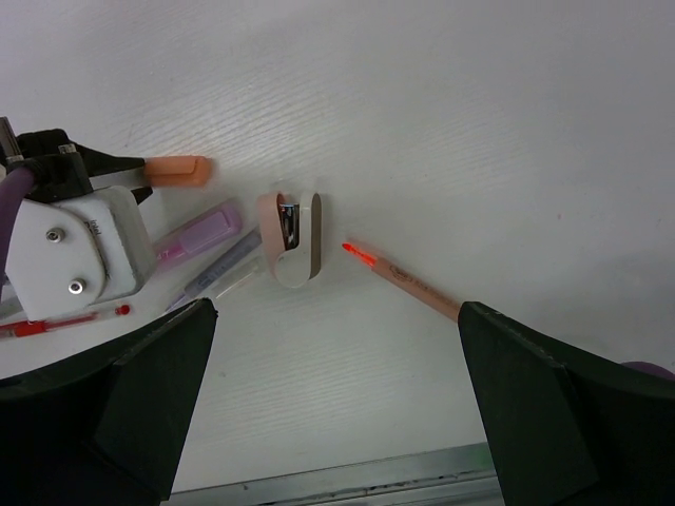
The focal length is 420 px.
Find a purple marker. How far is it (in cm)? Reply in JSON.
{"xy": [218, 224], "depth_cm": 29.6}
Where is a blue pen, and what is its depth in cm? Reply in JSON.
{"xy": [251, 239], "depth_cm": 30.0}
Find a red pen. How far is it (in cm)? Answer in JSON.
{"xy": [22, 329], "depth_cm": 35.7}
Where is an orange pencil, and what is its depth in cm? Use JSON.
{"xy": [383, 268], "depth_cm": 28.3}
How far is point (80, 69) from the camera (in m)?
0.32
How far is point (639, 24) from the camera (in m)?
0.24
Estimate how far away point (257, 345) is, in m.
0.32
